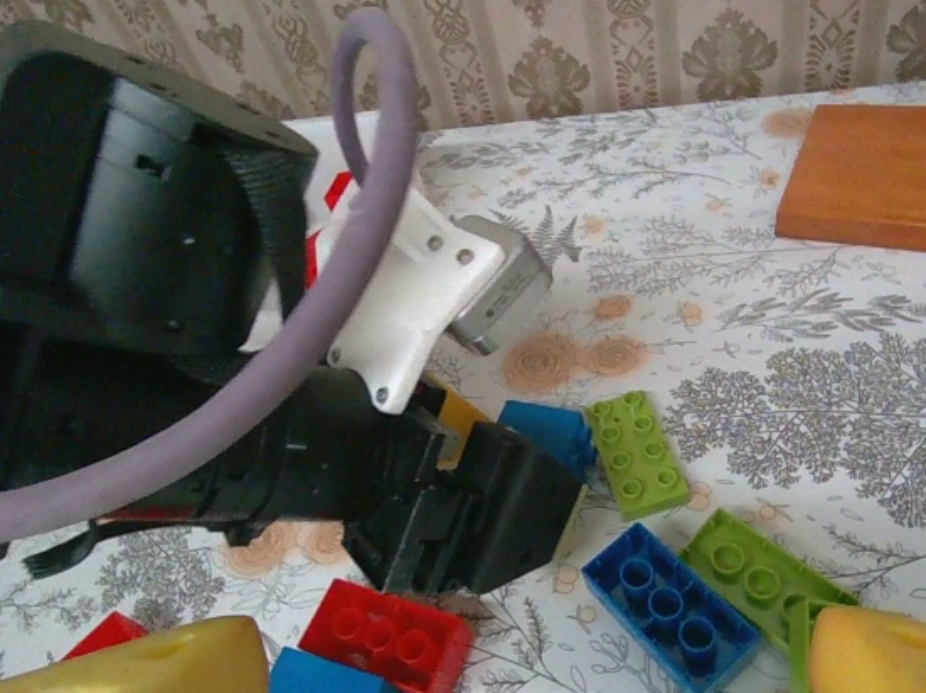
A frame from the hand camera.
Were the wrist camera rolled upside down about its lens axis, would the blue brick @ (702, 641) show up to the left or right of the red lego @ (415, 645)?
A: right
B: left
B

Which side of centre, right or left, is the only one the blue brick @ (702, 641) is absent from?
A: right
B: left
B

